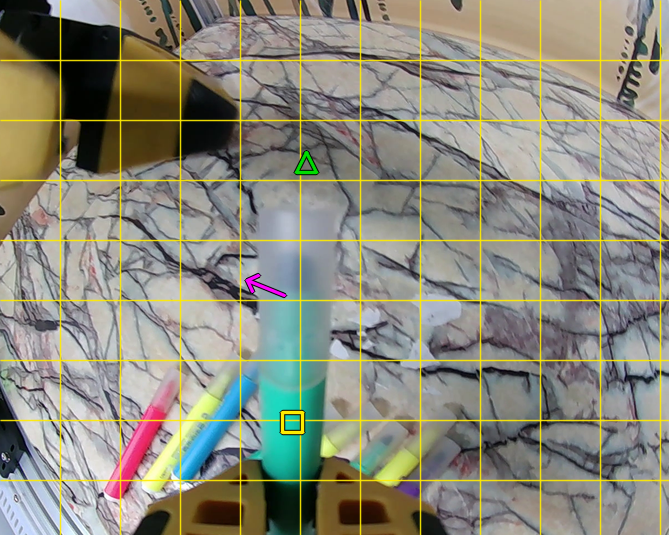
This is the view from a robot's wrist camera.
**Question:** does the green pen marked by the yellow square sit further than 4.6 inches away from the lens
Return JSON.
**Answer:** {"estimate": false}

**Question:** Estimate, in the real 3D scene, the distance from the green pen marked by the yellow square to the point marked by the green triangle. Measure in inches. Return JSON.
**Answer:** {"estimate_in": 11.8}

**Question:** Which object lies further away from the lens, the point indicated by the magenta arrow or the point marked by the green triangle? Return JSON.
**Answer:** {"estimate": "point marked by the green triangle"}

